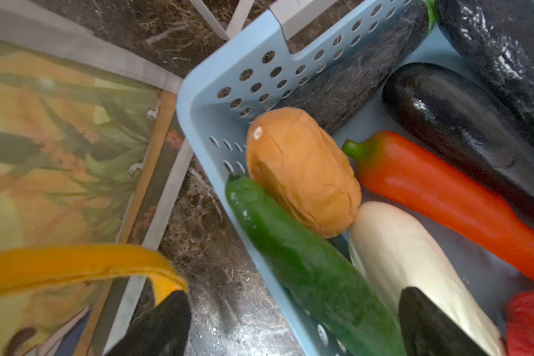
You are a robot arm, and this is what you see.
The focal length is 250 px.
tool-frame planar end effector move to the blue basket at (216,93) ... left by 0.04 m, then up by 0.06 m
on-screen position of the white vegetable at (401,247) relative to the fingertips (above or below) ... above
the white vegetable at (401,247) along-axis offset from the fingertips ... 0.04 m
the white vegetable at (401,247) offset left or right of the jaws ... right by 0.06 m
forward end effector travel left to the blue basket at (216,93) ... 0.07 m
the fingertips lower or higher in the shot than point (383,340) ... higher
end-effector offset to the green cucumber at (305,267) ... right by 0.01 m, then up by 0.01 m, then forward by 0.01 m
